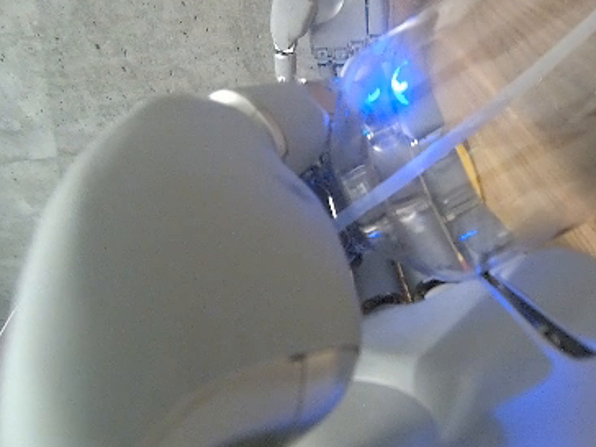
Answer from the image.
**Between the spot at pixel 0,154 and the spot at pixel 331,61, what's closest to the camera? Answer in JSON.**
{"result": "spot at pixel 331,61"}

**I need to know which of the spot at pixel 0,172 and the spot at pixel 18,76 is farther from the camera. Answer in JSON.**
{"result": "spot at pixel 0,172"}

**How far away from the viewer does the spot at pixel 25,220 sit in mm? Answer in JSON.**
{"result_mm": 1179}

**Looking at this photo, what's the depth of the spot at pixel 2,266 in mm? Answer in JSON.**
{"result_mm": 1297}

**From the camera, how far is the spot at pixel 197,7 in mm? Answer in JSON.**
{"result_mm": 803}

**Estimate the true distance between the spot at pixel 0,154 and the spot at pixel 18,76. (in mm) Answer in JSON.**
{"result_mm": 220}

